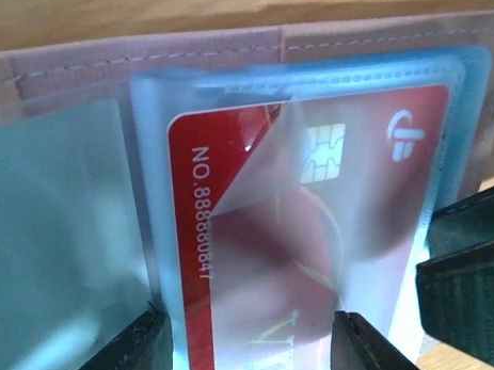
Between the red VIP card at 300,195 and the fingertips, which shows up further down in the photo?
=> the fingertips
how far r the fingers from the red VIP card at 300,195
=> 36 millimeters
